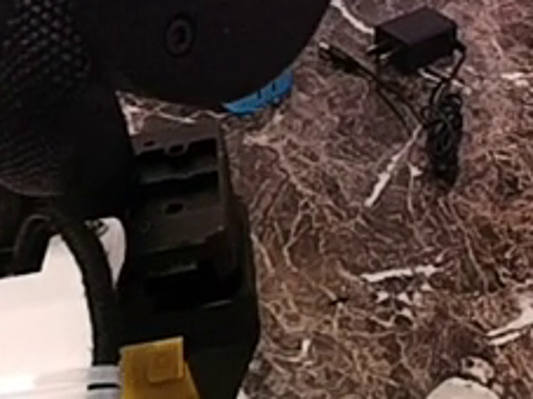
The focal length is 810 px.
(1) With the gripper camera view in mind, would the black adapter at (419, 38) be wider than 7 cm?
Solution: nope
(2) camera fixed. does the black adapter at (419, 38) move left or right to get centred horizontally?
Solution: left
